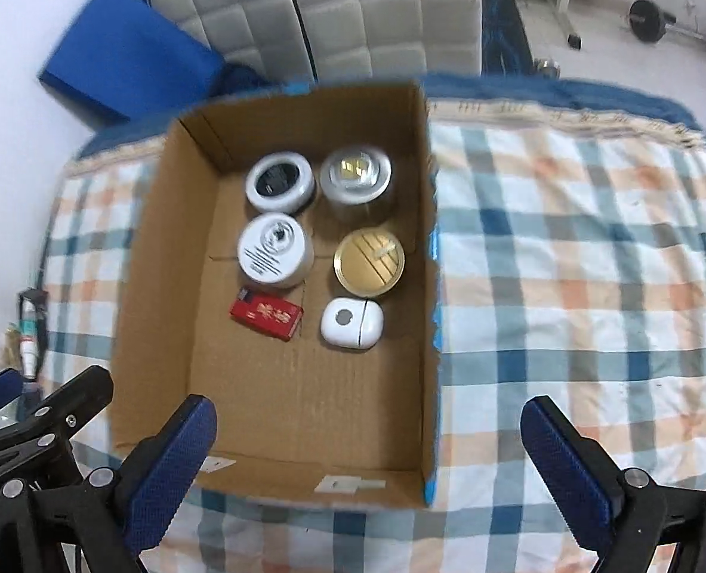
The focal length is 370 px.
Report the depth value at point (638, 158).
32.8 cm
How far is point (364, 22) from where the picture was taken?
65.3 cm
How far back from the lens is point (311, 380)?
33.7 cm
